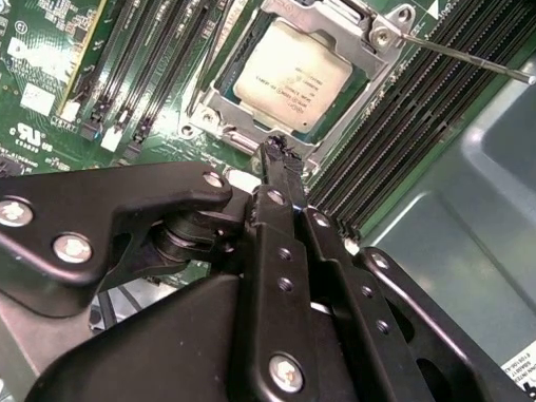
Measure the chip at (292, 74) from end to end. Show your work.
True size: about 4.3 cm
Opposite edges: (261, 123), (316, 40)
Size in pixels = sqrt((316 - 261)^2 + (123 - 40)^2) = 100 px
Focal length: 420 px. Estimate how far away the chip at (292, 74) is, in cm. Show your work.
Depth = focal length * true size / size in pixels = 420 * 4.3 / 100 = 18.1 cm
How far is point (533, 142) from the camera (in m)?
0.177
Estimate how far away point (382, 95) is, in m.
0.197
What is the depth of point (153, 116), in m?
0.196
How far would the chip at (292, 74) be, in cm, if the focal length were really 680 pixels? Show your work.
Depth = focal length * true size / size in pixels = 680 * 4.3 / 100 = 29.2 cm
